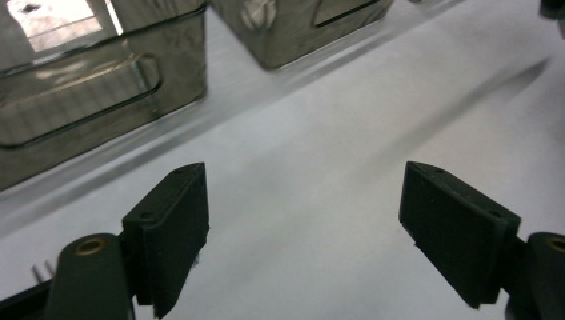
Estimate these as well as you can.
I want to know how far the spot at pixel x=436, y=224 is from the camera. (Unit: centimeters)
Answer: It's 8.3 cm away.
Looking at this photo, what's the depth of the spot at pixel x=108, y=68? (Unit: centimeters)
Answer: The camera is 13.8 cm from the spot at pixel x=108, y=68.
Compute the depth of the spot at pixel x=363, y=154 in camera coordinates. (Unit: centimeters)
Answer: Around 21.8 cm.
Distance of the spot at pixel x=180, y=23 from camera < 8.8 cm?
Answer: no
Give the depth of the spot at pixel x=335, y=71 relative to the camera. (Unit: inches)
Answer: Close to 9.6 in.
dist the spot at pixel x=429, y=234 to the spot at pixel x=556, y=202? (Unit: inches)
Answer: It's about 9.1 in.
